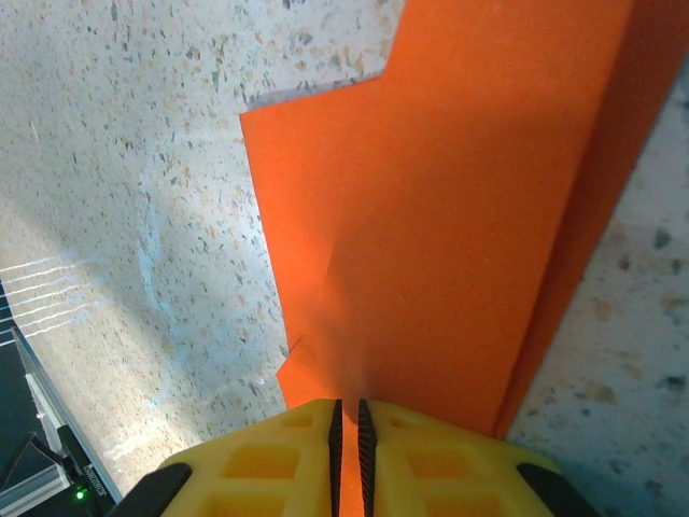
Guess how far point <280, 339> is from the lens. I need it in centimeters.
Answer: 11.0 centimeters
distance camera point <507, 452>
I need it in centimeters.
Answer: 6.5 centimeters
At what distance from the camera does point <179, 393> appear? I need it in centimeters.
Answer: 17.8 centimeters
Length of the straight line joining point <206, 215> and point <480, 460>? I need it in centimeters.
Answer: 9.2 centimeters
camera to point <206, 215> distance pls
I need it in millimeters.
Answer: 118 millimeters
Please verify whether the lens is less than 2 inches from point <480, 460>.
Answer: No
